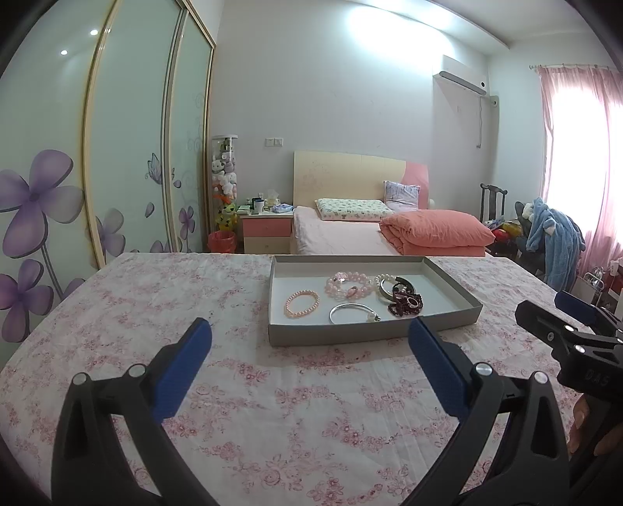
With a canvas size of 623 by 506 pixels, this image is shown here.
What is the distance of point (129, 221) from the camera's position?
3.183 ft

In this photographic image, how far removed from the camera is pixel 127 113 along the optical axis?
773 mm

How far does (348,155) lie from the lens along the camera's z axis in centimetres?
219.1

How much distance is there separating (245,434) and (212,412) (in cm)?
4.0

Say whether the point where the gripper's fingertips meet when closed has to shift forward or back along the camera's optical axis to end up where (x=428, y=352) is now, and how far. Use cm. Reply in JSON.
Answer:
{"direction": "back", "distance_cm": 4.5}

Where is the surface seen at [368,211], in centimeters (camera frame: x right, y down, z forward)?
(49.6, -36.5, 197.8)

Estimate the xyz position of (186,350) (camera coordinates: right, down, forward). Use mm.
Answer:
(-49, 38, 80)

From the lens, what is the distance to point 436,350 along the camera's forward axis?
8.0 centimetres

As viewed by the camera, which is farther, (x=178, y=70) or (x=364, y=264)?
(x=178, y=70)

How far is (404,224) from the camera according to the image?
1366 mm

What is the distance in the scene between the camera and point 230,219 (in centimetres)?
210.5

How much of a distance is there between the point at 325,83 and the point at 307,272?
228.8cm

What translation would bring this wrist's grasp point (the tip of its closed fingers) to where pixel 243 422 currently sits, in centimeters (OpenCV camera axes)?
(-6.1, 11.9, 4.2)

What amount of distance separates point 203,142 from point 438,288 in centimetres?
230.1

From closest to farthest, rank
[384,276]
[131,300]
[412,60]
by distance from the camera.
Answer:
[131,300] < [384,276] < [412,60]

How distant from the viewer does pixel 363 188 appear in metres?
2.308

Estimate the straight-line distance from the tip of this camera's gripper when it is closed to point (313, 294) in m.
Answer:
0.254

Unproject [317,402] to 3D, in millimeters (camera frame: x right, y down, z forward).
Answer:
(7, 146, 202)

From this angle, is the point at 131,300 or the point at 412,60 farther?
the point at 412,60

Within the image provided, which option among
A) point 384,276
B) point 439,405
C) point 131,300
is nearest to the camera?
point 439,405

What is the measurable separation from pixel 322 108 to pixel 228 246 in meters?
1.595

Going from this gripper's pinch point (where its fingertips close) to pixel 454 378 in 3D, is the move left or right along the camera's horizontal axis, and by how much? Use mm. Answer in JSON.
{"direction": "right", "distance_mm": 49}

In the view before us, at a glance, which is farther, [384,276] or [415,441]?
[384,276]

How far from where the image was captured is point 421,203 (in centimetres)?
237.3

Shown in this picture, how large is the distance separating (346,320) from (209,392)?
0.206 meters

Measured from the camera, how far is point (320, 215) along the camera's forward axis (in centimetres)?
204.6

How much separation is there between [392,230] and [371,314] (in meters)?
1.373
